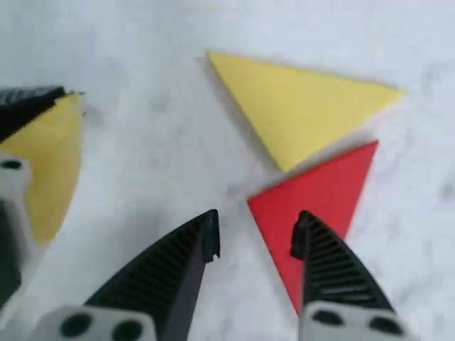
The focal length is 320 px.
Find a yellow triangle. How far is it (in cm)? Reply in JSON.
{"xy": [299, 109], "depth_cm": 17.3}
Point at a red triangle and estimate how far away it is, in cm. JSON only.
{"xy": [328, 191], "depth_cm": 17.3}
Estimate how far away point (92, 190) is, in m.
0.193
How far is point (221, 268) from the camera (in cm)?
18.0
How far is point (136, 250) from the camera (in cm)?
18.8
